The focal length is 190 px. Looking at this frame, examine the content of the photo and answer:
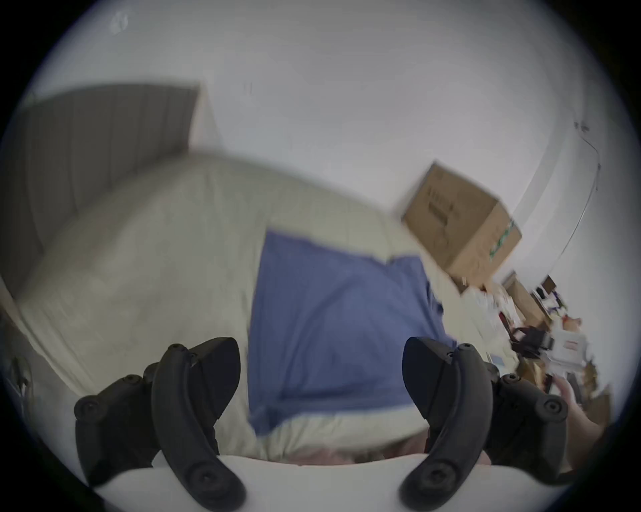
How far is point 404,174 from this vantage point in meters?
1.139

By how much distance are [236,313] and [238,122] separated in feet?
3.427

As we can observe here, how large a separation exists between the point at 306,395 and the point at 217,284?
0.895ft

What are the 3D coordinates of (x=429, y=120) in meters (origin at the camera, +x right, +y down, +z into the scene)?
(0.702, -0.886, 0.889)

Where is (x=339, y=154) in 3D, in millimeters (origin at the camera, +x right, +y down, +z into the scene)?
(113, -614, 1032)

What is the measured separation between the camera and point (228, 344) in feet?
0.274

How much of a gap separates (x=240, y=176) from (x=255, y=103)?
453mm

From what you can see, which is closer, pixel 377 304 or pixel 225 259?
pixel 225 259

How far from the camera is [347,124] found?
914 millimetres

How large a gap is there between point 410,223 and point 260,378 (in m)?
1.312

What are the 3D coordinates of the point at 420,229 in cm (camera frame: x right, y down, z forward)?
(66.2, -17.9, 114.0)

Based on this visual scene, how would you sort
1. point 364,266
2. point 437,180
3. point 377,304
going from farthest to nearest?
point 437,180
point 364,266
point 377,304

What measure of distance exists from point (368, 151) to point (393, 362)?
1113mm

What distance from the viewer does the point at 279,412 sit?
0.221 meters

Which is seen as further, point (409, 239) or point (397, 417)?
point (409, 239)

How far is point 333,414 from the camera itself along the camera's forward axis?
0.244m

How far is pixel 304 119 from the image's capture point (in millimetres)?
876

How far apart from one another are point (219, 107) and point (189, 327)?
112.5 cm

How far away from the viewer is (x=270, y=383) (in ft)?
0.835

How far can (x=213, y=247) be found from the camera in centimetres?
41.5

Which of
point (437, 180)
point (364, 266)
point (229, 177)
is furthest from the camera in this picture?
point (437, 180)

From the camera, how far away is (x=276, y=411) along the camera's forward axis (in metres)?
0.221
